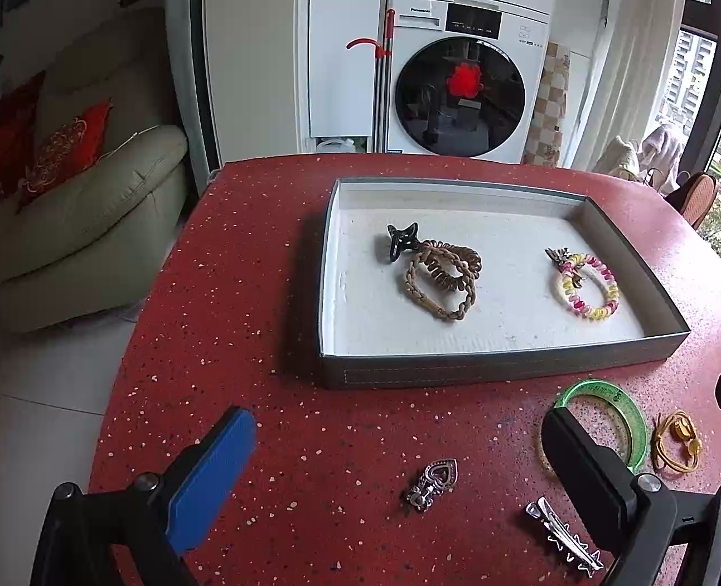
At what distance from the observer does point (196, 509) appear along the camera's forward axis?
0.218ft

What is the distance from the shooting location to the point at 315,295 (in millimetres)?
267

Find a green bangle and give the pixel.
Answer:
(626, 414)

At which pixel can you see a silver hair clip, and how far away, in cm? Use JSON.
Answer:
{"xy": [562, 537], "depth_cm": 12.4}

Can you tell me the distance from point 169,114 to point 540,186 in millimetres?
1176

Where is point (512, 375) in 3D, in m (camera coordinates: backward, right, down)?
(-0.200, 0.096, 0.052)

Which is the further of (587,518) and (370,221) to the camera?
(370,221)

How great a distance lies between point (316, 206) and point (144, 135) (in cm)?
81.1

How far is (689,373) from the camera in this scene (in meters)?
0.192

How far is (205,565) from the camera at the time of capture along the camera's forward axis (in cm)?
12.7

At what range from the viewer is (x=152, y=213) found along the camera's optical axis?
2.475 feet

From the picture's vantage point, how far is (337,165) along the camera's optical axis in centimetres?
43.7

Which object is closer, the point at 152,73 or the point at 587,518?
the point at 587,518

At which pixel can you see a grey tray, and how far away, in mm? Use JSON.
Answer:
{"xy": [506, 369], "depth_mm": 192}

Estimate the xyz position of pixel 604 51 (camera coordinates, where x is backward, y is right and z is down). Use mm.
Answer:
(-949, 1029, -1112)

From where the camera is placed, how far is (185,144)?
908 mm

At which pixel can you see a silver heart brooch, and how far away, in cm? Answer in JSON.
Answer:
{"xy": [432, 484], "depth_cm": 15.7}

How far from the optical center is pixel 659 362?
0.672 feet

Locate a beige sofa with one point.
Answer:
(77,224)

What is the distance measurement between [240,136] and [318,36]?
1.530ft

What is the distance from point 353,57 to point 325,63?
10.1cm

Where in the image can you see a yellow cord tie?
[676,442]
